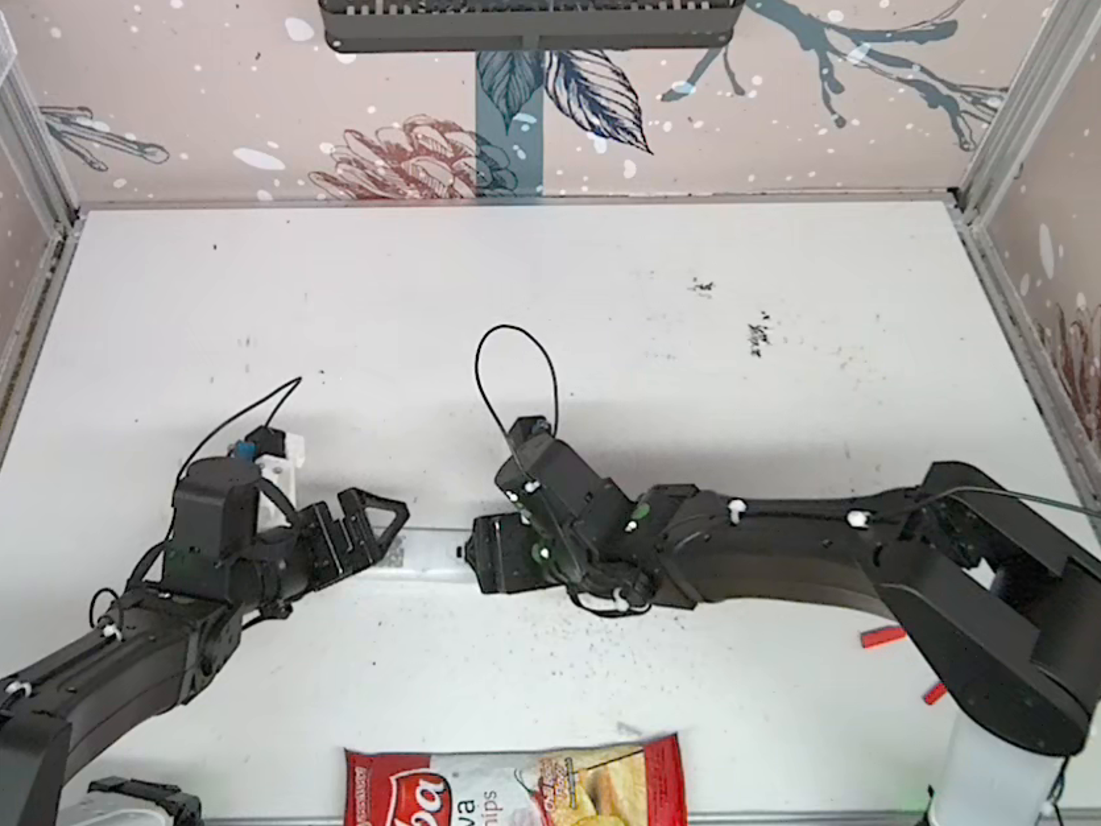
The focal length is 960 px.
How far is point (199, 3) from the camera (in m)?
1.09
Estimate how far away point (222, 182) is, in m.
1.29
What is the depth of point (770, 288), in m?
1.16
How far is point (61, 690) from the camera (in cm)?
50.8
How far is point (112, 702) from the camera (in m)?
0.55
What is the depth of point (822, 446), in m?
1.01
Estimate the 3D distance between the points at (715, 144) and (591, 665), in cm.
67.5
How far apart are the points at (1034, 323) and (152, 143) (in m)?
1.12
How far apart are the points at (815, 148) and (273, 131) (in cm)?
69.7
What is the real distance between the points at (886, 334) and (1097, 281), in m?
0.24
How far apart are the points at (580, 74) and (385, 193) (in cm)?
30.8
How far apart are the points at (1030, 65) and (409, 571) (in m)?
0.91
